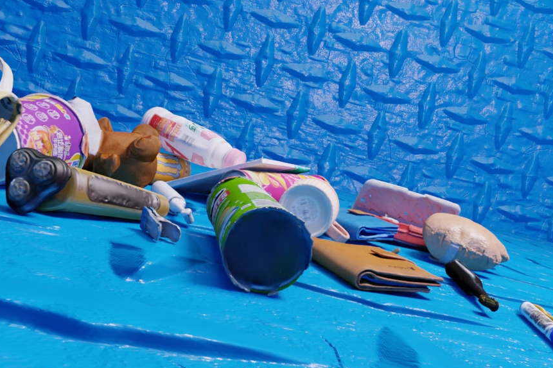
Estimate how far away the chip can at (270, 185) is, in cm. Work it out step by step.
Edge pixels: (223, 176), (328, 183)
Real size across the line of sight ≈ 17.0 cm
Apparent size = √((328 − 223)² + (183 − 176)²) = 105 px
Focal length ≈ 590 px
Distance from the camera = focal length × real size / apparent size = 590 × 17.0 / 105 = 95.5 cm
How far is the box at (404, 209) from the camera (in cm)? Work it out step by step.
Edge pixels: (362, 185), (459, 214)
Real size across the line of sight ≈ 18.2 cm
Apparent size = √((459 − 362)² + (214 − 185)²) = 101 px
Distance from the camera = focal length × real size / apparent size = 590 × 18.2 / 101 = 106.3 cm
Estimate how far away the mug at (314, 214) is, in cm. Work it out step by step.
Edge pixels: (294, 183), (348, 239)
Real size across the line of sight ≈ 11.3 cm
Apparent size = √((348 − 294)² + (239 − 183)²) = 78 px
Distance from the camera = focal length × real size / apparent size = 590 × 11.3 / 78 = 85.5 cm
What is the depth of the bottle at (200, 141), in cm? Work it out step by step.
Edge pixels: (143, 114), (245, 161)
Real size across the line of sight ≈ 19.5 cm
Apparent size = √((245 − 143)² + (161 − 114)²) = 112 px
Distance from the camera = focal length × real size / apparent size = 590 × 19.5 / 112 = 102.7 cm
